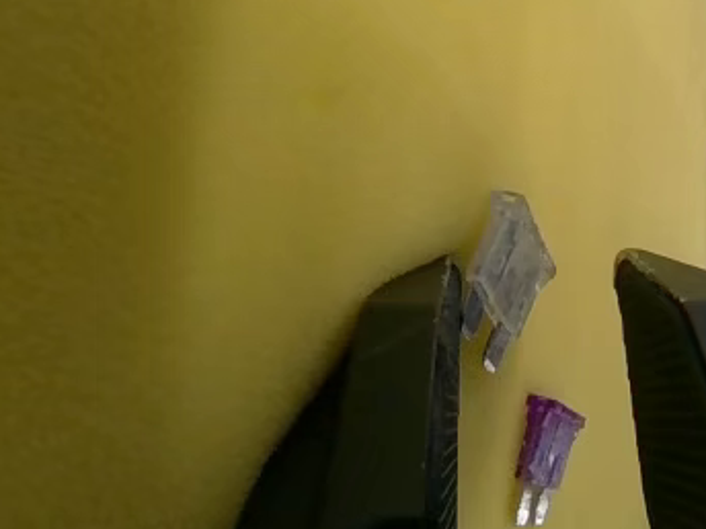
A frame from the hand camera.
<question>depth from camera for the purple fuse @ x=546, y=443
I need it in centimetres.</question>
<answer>12.3</answer>
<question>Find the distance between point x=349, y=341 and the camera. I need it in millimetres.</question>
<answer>82</answer>
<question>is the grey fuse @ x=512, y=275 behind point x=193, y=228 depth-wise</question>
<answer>yes</answer>
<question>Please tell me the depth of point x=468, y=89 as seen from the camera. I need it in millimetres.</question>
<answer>101</answer>
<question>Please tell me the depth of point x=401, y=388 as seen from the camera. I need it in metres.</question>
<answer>0.067</answer>
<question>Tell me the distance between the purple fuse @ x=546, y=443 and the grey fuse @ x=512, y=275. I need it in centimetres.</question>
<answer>3.6</answer>
